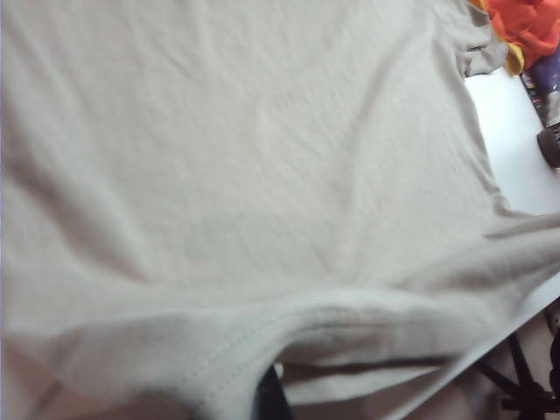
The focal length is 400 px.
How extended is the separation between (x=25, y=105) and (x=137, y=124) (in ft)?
0.171

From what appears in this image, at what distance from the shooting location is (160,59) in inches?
9.38

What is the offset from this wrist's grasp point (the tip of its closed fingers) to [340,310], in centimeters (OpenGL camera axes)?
(3.7, -1.3, -10.8)

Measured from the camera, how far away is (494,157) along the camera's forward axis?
518 millimetres

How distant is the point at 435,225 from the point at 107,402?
0.309 m

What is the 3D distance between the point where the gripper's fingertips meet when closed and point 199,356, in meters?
0.071

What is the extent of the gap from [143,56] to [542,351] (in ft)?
7.229

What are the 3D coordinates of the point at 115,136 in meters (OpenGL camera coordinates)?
(-0.089, 0.039, -0.206)

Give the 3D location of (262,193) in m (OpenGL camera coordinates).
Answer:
(-0.016, 0.011, -0.256)

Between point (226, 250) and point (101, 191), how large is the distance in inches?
2.83

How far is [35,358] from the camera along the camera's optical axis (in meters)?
0.153

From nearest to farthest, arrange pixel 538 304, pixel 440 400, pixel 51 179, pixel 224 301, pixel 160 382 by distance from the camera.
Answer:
pixel 160 382 < pixel 51 179 < pixel 224 301 < pixel 538 304 < pixel 440 400

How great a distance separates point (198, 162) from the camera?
23.3cm

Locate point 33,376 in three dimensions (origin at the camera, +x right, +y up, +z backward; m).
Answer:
(-0.098, -0.064, -0.154)

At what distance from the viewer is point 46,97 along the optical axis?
188mm

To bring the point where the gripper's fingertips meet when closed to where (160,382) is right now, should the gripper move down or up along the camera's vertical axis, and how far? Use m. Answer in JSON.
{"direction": "down", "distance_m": 0.026}

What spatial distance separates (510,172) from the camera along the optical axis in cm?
53.8

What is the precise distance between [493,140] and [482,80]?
10.9 cm

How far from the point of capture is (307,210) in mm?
275

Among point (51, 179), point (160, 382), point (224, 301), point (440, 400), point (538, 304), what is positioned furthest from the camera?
point (440, 400)

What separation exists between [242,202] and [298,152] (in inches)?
2.68

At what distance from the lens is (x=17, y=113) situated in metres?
0.177

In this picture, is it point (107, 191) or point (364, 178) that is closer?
point (107, 191)

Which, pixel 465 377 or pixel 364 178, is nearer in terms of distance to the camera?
pixel 364 178

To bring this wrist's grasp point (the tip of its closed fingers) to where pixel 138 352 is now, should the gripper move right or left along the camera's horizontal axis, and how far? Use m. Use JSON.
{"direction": "left", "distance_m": 0.049}

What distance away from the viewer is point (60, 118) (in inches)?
7.47

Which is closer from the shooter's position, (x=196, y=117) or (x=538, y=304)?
(x=196, y=117)
